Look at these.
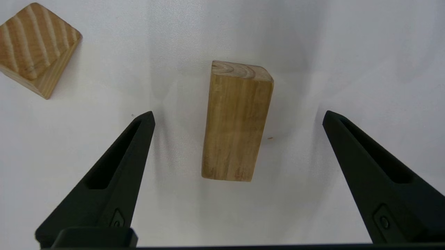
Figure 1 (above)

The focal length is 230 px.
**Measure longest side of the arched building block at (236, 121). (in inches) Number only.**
2.5

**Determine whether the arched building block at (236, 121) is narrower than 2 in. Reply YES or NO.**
YES

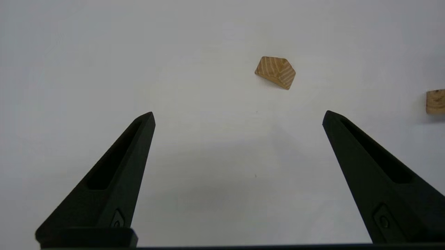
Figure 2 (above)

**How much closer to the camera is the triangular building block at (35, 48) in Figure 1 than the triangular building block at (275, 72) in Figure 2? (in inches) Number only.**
6.2

